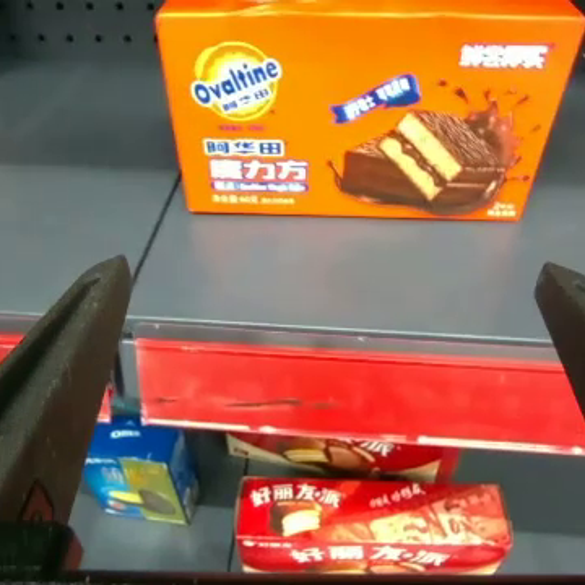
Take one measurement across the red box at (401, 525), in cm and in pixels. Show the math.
Physical span ≈ 22.7 cm
Endpoints: (234, 524), (511, 527)
Apparent span = √((511 - 234)² + (527 - 524)²) = 277 px
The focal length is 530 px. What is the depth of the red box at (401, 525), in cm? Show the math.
Distance from the camera = focal length × physical span / apparent span = 530 × 22.7 / 277 = 43.4 cm
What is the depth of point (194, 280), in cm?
23.4
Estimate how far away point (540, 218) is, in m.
0.264
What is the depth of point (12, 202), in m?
0.276
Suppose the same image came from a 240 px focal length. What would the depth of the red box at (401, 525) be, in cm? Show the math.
Distance from the camera = focal length × physical span / apparent span = 240 × 22.7 / 277 = 19.7 cm
